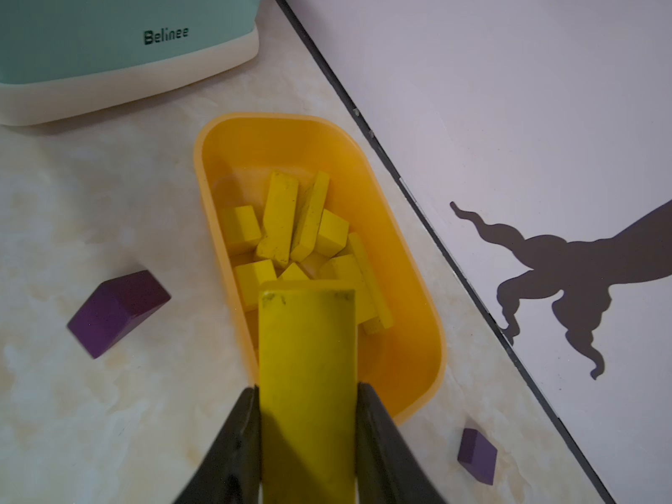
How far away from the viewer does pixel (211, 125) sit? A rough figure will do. 0.21 metres
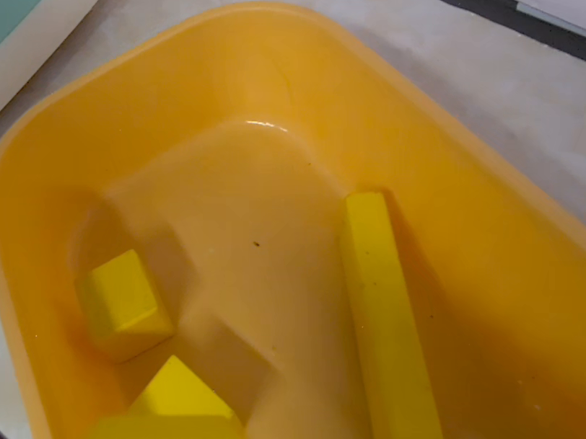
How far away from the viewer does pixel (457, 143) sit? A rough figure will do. 0.18 metres
